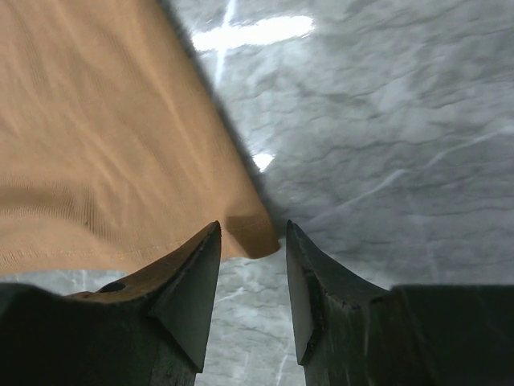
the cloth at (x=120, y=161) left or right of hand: Left.
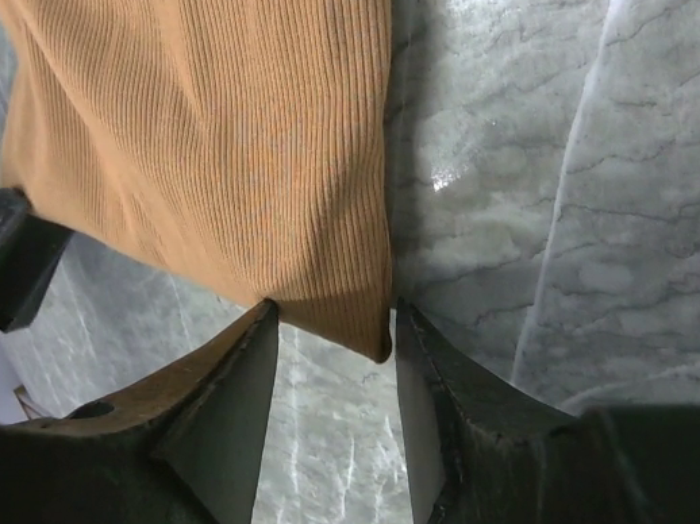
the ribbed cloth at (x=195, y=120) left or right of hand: Left.
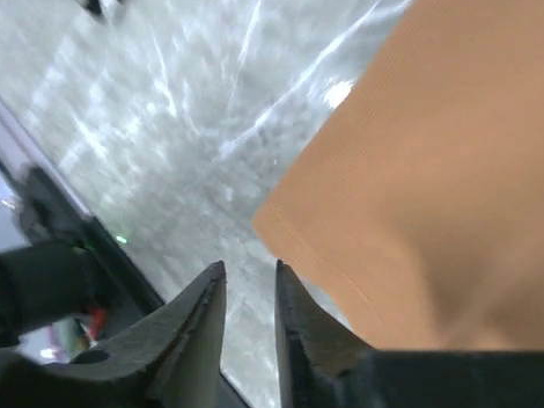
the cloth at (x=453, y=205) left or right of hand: Right.
